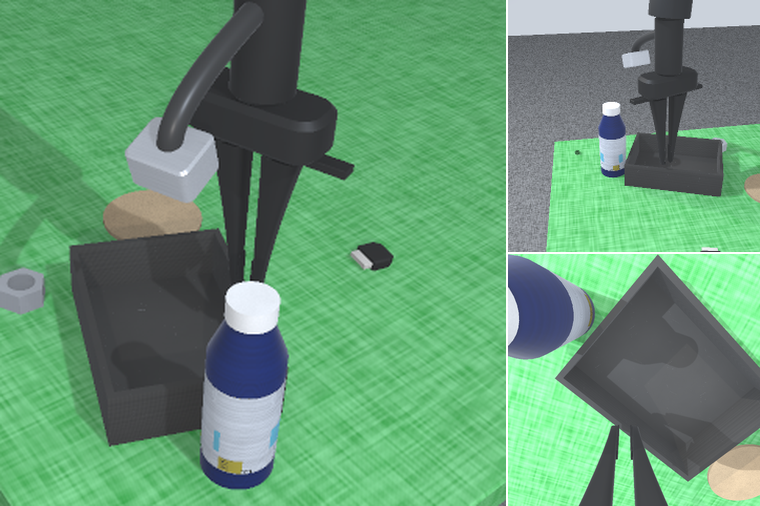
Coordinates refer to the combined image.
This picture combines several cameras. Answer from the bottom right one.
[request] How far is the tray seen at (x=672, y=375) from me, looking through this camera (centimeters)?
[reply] Looks like 19.9 cm.
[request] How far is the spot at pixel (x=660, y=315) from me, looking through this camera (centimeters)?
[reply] Looks like 17.9 cm.
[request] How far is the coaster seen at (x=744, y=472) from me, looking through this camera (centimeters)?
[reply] Looks like 24.5 cm.
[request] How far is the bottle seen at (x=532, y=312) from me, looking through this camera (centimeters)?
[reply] Looks like 7.2 cm.
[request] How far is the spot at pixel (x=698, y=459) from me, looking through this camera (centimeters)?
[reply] Looks like 19.8 cm.
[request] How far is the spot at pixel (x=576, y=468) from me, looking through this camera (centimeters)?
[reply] Looks like 23.8 cm.
